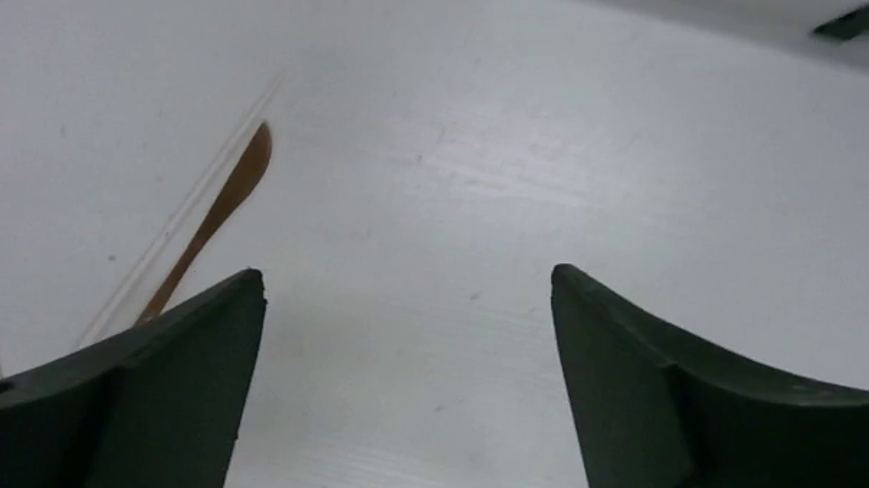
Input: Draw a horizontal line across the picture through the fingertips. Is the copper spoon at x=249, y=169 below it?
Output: no
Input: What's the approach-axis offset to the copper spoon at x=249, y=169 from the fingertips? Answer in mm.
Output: approximately 132 mm
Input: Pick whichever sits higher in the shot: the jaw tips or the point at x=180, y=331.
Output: the jaw tips
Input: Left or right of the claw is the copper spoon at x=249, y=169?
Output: left
